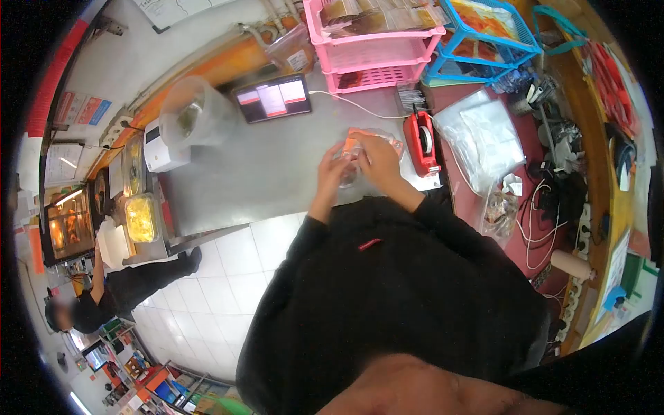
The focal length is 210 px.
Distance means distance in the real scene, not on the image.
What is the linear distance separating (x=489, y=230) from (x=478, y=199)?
114 millimetres

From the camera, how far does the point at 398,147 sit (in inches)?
23.92

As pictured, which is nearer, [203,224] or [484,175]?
[484,175]

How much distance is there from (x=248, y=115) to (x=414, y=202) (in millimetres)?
629

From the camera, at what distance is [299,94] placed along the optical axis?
60.4 cm

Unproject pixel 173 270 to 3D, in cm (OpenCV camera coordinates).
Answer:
(-186.0, 63.5, 177.0)

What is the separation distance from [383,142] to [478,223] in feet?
1.592

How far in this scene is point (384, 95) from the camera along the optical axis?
618 millimetres

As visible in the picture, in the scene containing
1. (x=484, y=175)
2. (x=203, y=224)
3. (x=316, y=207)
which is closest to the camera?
(x=316, y=207)

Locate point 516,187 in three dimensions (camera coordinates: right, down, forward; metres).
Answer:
(0.629, -0.093, 0.559)

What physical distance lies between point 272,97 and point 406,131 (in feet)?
1.515

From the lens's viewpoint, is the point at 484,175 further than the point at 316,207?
Yes

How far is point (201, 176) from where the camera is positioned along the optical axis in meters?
0.764

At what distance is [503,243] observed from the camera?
1.917ft

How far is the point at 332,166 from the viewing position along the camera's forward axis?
0.458 meters

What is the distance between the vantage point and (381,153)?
1.293 feet

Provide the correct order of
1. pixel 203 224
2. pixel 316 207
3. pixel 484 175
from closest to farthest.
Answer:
pixel 316 207
pixel 484 175
pixel 203 224

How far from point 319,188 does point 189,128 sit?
0.603 metres

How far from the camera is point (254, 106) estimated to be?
62.8 cm

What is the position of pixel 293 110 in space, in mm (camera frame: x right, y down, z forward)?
(-160, -354, 655)

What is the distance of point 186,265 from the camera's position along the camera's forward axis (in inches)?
67.67

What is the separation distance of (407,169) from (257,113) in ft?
1.864
